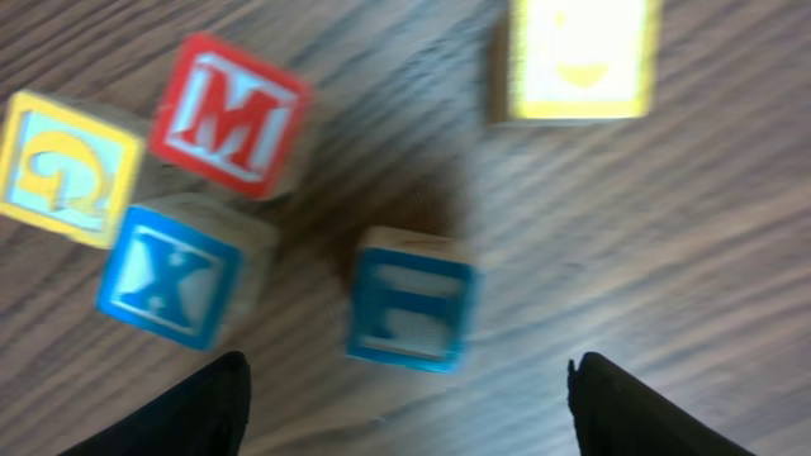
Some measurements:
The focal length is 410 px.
**To close the sideways distance to the yellow-rimmed block at (70, 166), should the arm shift right or left as seen by the wrist camera?**
left

**Suppose the picture is drawn on a screen starting at its top row. Which shows up first, the blue block at (408, 304) or the yellow-rimmed block at (70, 166)?**
the yellow-rimmed block

**Sweeping right in the camera image, does the gripper travel away from or toward the yellow-rimmed block at (70, 166)?**
away from

**If paper is unrolled rightward across the image from beyond both, which of the yellow block at (583, 57) or the blue block at (408, 304) vanishes under it second?**
the yellow block

**Which direction, left or right as seen by the camera, moves the blue block at (408, 304) horizontally farther from the yellow block at (583, 57)?**
left

